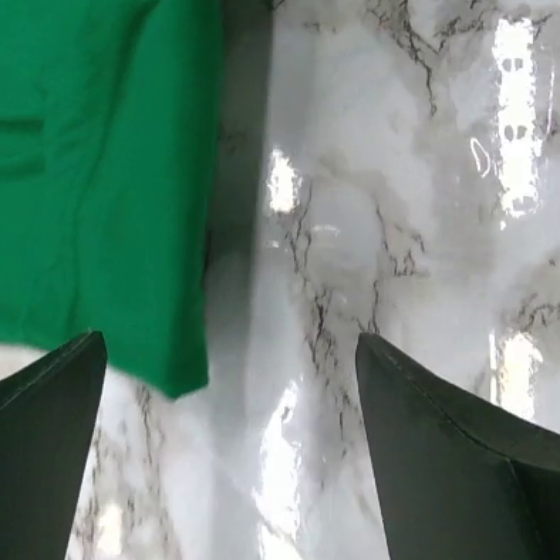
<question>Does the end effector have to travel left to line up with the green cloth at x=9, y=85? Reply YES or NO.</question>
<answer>YES</answer>
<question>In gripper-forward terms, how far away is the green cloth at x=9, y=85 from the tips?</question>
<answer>about 13.7 centimetres</answer>
